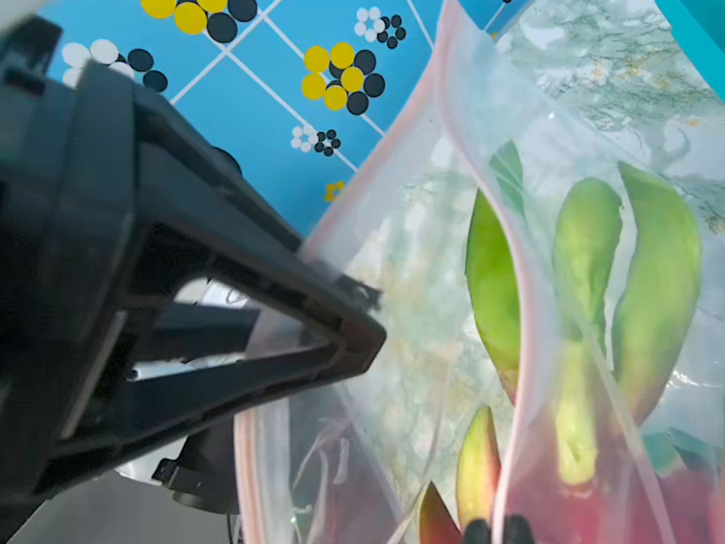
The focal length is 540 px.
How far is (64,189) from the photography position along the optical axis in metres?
0.09

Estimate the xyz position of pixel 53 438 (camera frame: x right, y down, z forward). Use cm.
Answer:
(-5.5, 2.8, 11.6)

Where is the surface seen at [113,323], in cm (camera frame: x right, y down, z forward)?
(-4.3, 0.8, 11.0)

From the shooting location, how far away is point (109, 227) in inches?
3.76

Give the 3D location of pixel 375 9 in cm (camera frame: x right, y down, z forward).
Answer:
(1.9, -27.0, 58.7)

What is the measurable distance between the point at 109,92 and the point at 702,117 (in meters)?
0.42

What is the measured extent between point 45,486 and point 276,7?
1.692 feet

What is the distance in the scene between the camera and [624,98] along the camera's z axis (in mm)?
440

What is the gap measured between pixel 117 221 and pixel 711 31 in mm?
427

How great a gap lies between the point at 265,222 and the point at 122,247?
0.186ft

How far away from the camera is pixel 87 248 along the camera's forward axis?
0.312ft

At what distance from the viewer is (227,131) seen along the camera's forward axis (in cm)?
59.0

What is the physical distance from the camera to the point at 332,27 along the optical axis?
0.58 m

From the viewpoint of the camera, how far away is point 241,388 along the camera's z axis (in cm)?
14.6

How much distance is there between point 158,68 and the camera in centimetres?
54.6

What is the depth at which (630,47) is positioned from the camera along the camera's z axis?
46.3cm

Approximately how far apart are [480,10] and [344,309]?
1.944 feet
